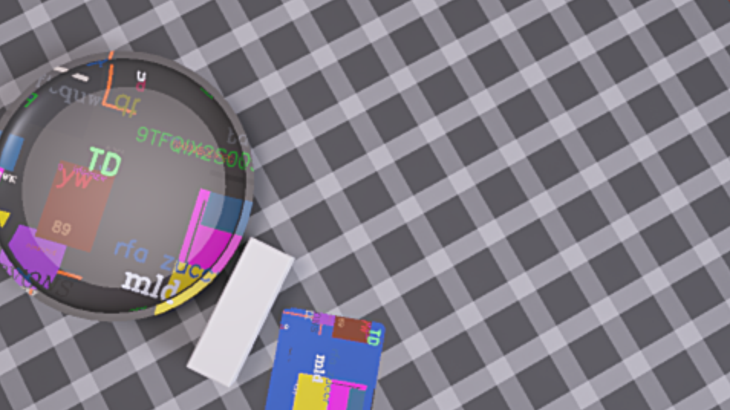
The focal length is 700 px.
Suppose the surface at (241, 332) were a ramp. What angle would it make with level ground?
Approximately 0°.

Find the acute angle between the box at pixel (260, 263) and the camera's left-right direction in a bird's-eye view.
Approximately 65°.

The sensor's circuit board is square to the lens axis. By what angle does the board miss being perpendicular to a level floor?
Approximately 84°.

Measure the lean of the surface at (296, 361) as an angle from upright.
Approximately 90°.

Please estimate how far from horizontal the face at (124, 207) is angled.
Approximately 0°.

